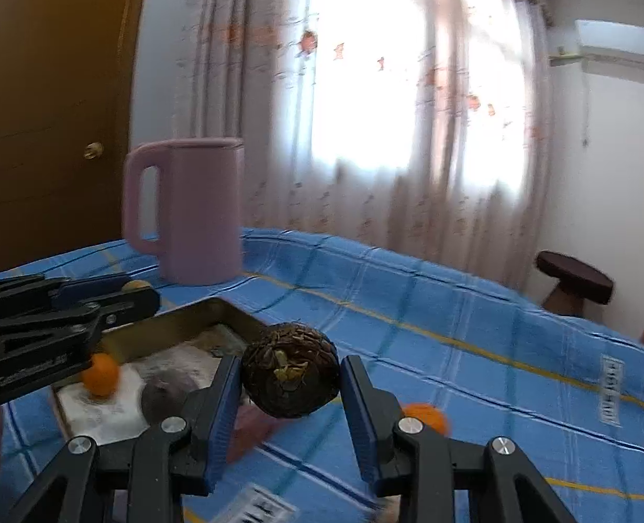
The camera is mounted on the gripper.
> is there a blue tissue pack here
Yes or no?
no
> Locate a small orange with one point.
x=100, y=374
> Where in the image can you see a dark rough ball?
x=291, y=369
